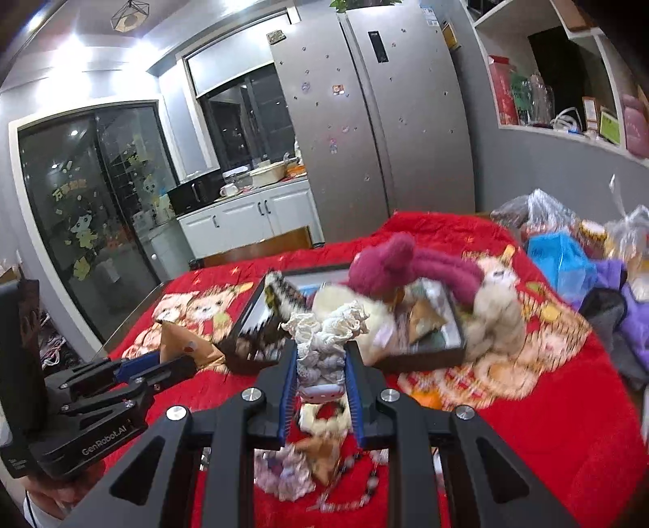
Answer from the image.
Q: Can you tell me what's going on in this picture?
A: A black gripper holds a ruffled white item above a table with a red cloth, plush toys and trinkets, in a room with a large silver fridge and white cabinets.
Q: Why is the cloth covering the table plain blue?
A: It isn't; it's red with a teddy bear pattern.
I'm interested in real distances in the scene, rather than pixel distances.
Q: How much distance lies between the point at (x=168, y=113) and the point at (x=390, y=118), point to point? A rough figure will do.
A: About 219 centimeters.
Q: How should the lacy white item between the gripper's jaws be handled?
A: Hold it with a light, steady grip so the delicate ruffles don't get crushed or torn.
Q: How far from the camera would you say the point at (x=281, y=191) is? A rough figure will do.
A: About 173 centimeters.
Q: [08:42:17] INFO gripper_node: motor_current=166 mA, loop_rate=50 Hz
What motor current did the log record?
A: 166 mA
